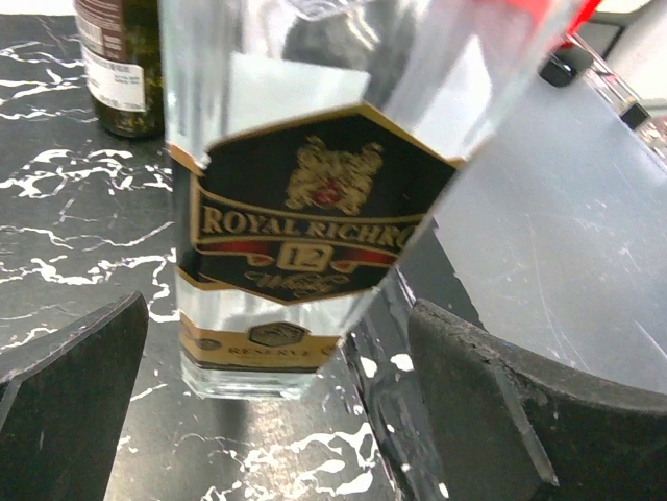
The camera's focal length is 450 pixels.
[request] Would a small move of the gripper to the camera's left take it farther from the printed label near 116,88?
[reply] no
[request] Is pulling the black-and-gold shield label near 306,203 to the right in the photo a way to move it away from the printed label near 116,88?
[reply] yes
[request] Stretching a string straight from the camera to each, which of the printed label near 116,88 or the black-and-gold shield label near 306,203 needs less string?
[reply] the black-and-gold shield label
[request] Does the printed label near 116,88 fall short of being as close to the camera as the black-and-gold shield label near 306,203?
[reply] yes
